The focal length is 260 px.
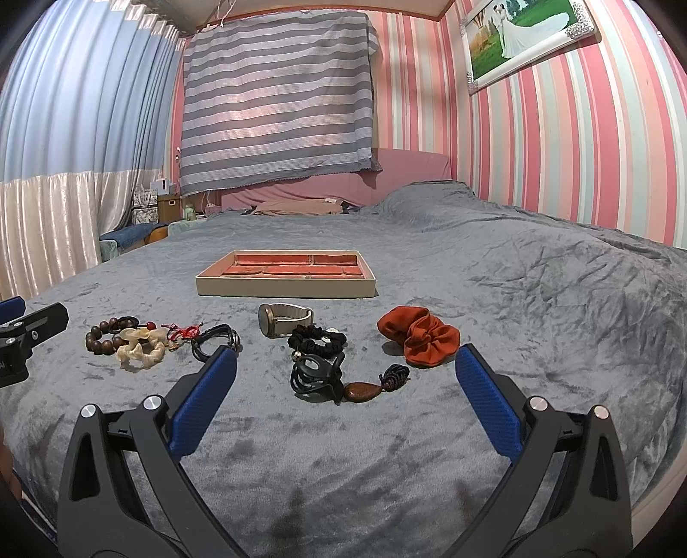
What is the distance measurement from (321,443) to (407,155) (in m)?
2.30

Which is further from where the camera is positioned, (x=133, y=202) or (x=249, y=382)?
(x=133, y=202)

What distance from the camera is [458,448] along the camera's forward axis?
16.5 centimetres

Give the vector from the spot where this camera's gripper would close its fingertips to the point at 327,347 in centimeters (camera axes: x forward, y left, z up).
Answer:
(17.4, 1.9, -5.1)

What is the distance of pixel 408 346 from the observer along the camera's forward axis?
297 millimetres

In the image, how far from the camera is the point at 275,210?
1.84 meters

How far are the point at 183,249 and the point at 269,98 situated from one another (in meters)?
1.71

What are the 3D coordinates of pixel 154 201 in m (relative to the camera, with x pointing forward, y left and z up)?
(1.862, 1.680, 0.636)

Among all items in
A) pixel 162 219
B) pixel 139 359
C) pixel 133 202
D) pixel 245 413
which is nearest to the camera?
pixel 245 413

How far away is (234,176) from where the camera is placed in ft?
6.58

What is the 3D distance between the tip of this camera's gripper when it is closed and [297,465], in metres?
0.11

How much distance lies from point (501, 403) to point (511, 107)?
180.2 centimetres

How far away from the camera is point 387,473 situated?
0.15 meters

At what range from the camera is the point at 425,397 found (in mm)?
232

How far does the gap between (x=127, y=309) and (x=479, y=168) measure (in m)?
2.09

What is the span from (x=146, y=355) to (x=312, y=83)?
2.30 m

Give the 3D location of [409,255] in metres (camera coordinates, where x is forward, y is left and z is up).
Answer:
(0.746, -0.189, 0.050)

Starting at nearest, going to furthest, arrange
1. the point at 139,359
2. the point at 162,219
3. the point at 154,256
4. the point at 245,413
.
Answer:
the point at 245,413 → the point at 139,359 → the point at 154,256 → the point at 162,219

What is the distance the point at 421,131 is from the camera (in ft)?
6.90

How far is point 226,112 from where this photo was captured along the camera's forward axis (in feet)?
6.03

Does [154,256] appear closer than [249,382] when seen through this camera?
No

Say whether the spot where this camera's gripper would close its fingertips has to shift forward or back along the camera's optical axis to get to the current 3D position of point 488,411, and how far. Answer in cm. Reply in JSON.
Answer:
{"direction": "back", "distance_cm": 5.5}

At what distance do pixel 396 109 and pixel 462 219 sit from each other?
69.18 inches

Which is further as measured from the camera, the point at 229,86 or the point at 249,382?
the point at 229,86

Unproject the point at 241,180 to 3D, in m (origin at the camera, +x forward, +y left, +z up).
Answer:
(2.021, 0.854, 0.773)

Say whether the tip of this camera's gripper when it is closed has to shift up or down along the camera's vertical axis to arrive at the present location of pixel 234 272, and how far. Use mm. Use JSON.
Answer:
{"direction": "up", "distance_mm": 38}

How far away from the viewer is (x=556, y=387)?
0.690 ft
